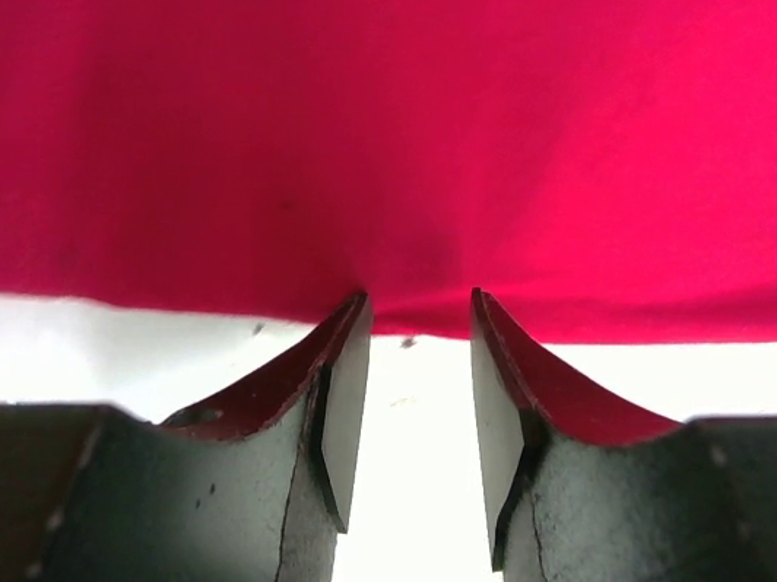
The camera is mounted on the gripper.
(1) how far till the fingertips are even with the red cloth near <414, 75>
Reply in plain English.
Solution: The fingertips would come level with the red cloth near <414, 75> after a forward move of 2.9 centimetres.
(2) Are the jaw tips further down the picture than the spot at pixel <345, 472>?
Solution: No.
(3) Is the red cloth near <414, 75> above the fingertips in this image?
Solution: Yes.
